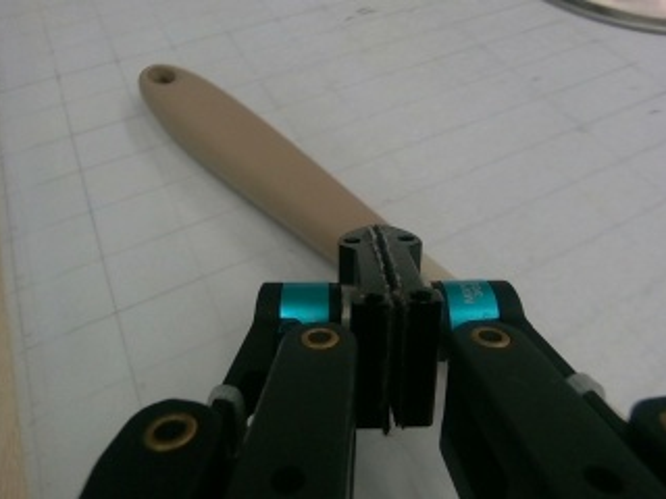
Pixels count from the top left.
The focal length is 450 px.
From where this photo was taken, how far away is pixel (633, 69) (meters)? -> about 0.183 m
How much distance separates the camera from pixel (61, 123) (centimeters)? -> about 16.2 cm
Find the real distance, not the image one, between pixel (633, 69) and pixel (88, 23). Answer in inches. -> about 9.2 in
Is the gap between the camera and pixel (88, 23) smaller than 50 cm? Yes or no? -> yes
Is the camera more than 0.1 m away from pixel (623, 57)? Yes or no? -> yes
